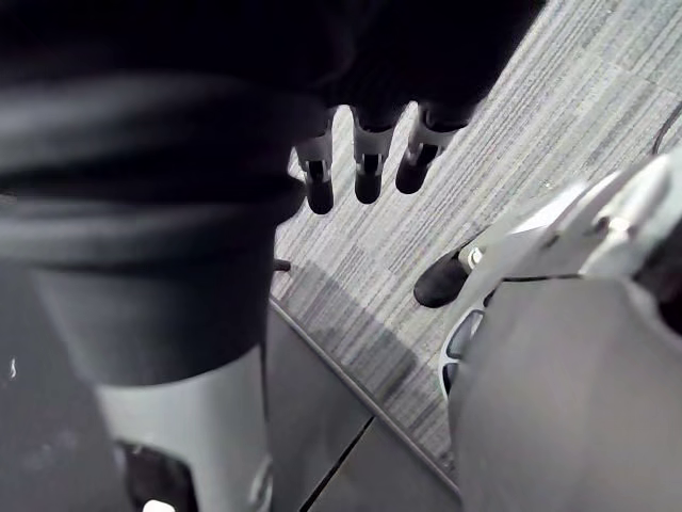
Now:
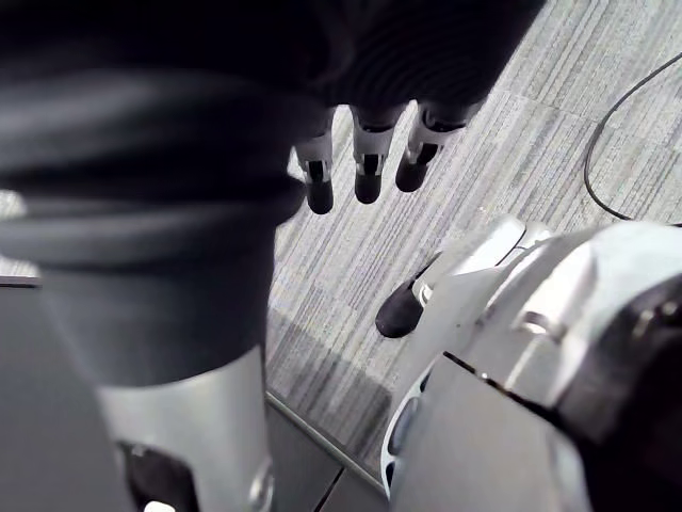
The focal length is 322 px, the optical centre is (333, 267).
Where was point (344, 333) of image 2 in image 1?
[380, 295]
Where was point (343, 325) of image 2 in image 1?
[380, 288]
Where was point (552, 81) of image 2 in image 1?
[653, 51]
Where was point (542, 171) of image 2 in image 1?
[624, 151]
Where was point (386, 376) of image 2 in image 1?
[416, 341]
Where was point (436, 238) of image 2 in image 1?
[491, 212]
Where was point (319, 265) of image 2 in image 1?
[364, 225]
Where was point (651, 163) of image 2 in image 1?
out of view
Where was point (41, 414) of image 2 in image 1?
hidden
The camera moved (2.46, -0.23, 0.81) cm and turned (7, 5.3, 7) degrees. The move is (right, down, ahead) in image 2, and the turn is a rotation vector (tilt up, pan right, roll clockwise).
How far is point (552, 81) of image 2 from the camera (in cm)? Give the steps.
Same point in image 1: (653, 51)
Lens distortion: too large to triangulate
Estimated depth ≈ 52.3 cm
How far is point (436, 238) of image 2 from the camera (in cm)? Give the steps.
Same point in image 1: (491, 212)
Lens distortion: small
Without the rotation = (491, 212) rotated by (-7, -5.3, -7) degrees = (448, 237)
Disparity in x = 448 − 436 = 12 px
Pixels from centre = 448 − 333 = 115 px
Depth = (focal length × move right − pixels from centre × move ahead) ÷ disparity = (322 × 2.46 − 115 × 0.81) ÷ 12 = (792.12 − 93.15) ÷ 12 = 698.97 ÷ 12 = 58.2 cm
